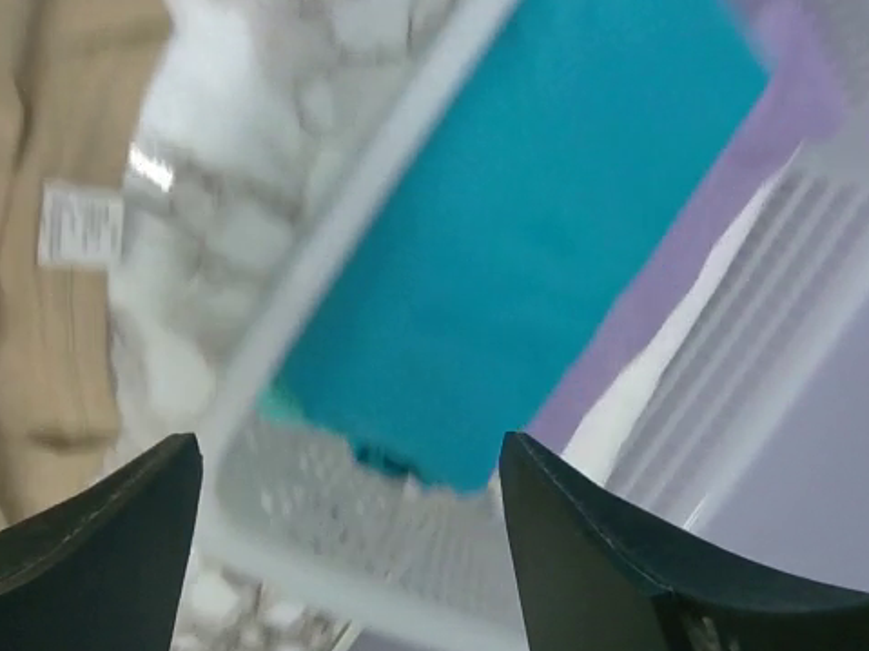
### To reach the white care label, which way would the cloth at pixel column 583, row 133 need to slide across the image, right or left?
a) right
b) left
b) left

### Quick check: is the white care label too wide for fingers that open to 2 inches?
a) Yes
b) No
b) No

